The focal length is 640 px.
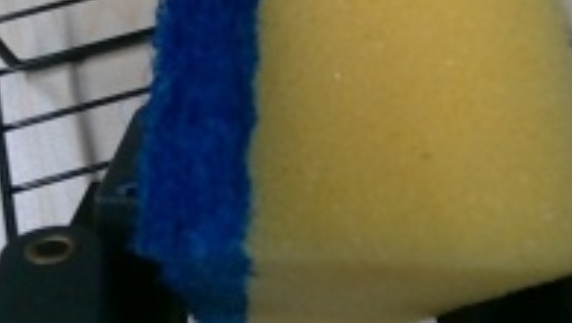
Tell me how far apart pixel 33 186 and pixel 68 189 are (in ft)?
0.038

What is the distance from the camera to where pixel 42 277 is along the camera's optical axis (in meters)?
0.067

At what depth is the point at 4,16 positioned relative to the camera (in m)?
0.215

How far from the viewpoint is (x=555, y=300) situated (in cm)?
7.4

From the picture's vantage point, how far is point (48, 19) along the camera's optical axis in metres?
0.219

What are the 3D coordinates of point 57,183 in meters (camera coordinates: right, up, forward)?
(-0.074, -0.007, 0.202)

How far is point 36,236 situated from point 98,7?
0.164m

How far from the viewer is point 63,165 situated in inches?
8.04

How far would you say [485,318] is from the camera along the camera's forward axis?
79mm

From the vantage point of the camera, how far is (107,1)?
22.1cm

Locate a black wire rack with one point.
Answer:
[57, 66]

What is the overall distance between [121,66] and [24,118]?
0.037m

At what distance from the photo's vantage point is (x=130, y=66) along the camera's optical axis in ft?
0.703

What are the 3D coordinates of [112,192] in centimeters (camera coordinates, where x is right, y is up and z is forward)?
(-2.2, -0.4, 8.0)
